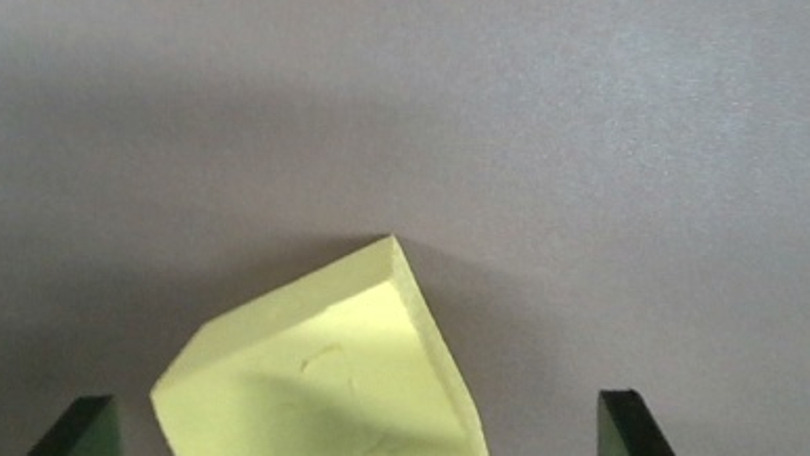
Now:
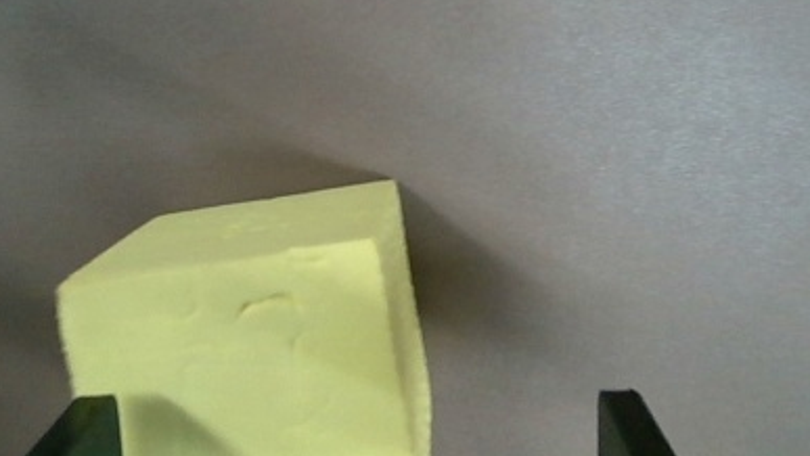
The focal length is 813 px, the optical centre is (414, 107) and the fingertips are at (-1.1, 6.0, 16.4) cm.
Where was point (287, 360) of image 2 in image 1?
[350, 400]
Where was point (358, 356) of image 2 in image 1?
[405, 379]
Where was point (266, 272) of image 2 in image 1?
[313, 332]
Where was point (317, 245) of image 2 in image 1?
[346, 299]
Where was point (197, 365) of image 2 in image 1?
[279, 425]
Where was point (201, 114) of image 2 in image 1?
[220, 228]
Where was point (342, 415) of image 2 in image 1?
[406, 433]
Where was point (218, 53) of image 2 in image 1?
[219, 176]
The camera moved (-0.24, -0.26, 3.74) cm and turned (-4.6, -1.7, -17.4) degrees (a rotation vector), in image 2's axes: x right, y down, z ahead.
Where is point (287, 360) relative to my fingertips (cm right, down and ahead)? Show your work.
Same point in image 1: (350, 400)
Lens distortion: small
Corrected for the turn = (350, 400) rotated by (4.6, 1.7, 17.4) degrees = (302, 301)
Shift in y = 301 − 360 = -59 px
Pixels from centre = 301 − 107 = 194 px
Depth = (focal length × move down − pixels from centre × move ahead) ÷ shift = (813 × (-0.26) − 194 × 3.74) ÷ (-59) = (-211.38 − 725.56) ÷ (-59) = -936.94 ÷ (-59) = 15.9 cm
Right of the camera = (x − centre x) × depth ÷ focal length = (287 − 414) × 15.9 ÷ 813 = -2.5 cm
Down from the camera = (y − centre y) × depth ÷ focal length = (360 − 107) × 15.9 ÷ 813 = 4.9 cm
Offset = (right, down, depth) − fingertips = (-2.5, 4.9, 15.9) − (-1.1, 6.0, 16.4) = (-1.4, -1.1, -0.5) cm
If I closed now, would that point be between the fingertips? maybe
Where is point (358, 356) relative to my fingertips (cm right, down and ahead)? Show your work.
Same point in image 1: (405, 379)
Lens distortion: small
Corrected for the turn = (405, 379) rotated by (4.6, 1.7, 17.4) degrees = (359, 298)
Shift in y = 298 − 356 = -58 px
Pixels from centre = 298 − 107 = 191 px
Depth = (focal length × move down − pixels from centre × move ahead) ÷ shift = (813 × (-0.26) − 191 × 3.74) ÷ (-58) = (-211.38 − 714.34) ÷ (-58) = -925.72 ÷ (-58) = 16.0 cm
Right of the camera = (x − centre x) × depth ÷ focal length = (358 − 414) × 16.0 ÷ 813 = -1.1 cm
Down from the camera = (y − centre y) × depth ÷ focal length = (356 − 107) × 16.0 ÷ 813 = 4.9 cm
Offset = (right, down, depth) − fingertips = (-1.1, 4.9, 16.0) − (-1.1, 6.0, 16.4) = (0.0, -1.1, -0.4) cm
If I closed now, would that point be between the fingertips? maybe
